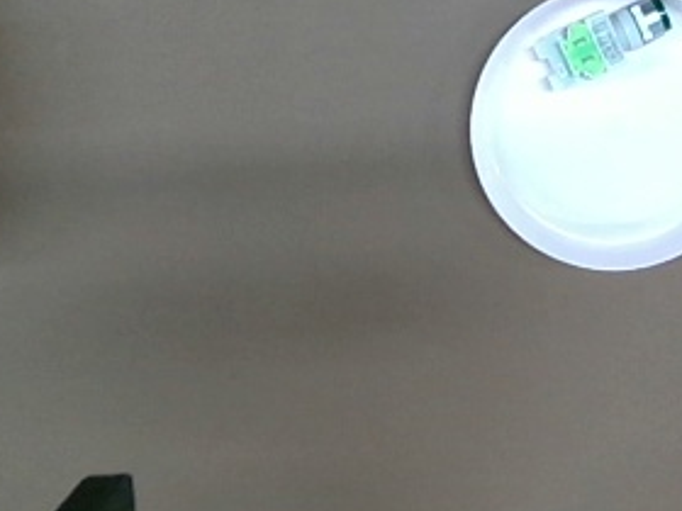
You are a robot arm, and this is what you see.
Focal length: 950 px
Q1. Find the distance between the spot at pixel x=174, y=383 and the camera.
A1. around 68.5 centimeters

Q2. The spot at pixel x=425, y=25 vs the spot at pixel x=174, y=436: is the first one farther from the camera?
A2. no

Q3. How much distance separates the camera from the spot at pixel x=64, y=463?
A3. around 71.4 centimeters

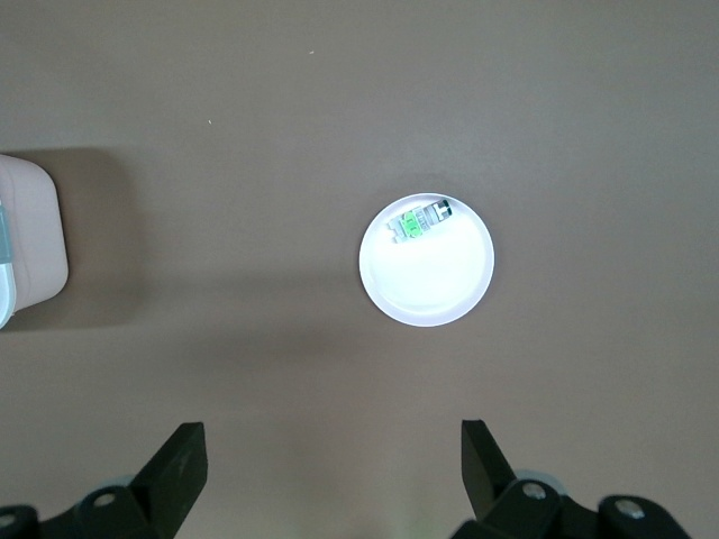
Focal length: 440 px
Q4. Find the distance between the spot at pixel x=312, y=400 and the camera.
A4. around 64.8 centimeters

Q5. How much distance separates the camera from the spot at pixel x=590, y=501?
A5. around 65.7 centimeters

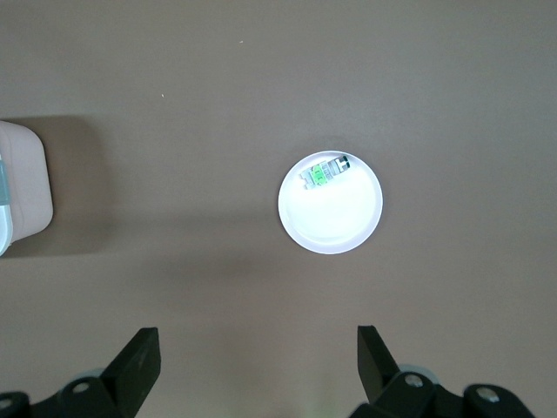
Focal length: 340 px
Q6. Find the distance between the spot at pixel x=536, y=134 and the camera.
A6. around 58.7 centimeters

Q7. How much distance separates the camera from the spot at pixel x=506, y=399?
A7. around 9.3 centimeters

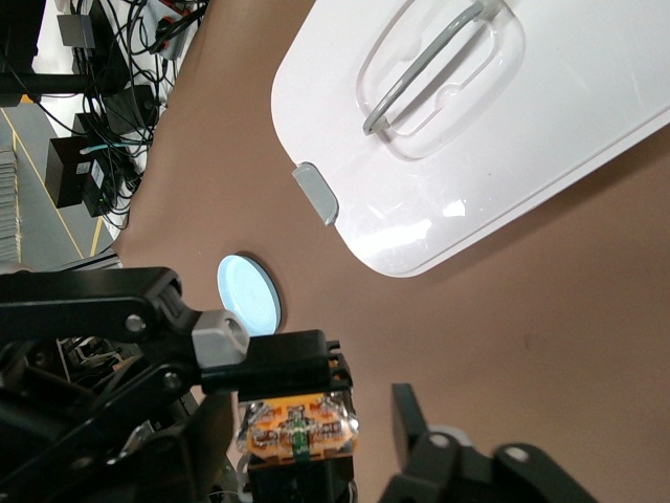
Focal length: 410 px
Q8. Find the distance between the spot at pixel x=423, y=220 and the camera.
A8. around 33.2 centimeters

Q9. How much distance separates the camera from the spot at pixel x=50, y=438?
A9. around 13.6 centimeters

